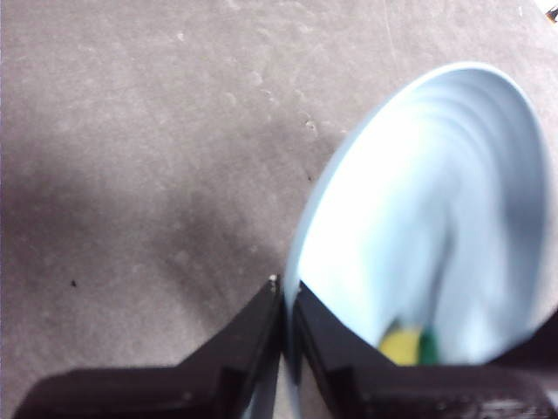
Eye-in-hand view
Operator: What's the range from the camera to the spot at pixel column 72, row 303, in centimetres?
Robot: 22.9 centimetres
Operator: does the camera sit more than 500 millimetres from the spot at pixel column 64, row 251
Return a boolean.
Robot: False
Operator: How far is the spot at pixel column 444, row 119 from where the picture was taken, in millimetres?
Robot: 175 millimetres
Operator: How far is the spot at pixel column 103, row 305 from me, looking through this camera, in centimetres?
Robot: 23.5 centimetres
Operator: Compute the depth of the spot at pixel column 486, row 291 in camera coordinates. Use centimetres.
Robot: 19.2 centimetres
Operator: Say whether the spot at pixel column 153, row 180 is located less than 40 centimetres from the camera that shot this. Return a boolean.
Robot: True
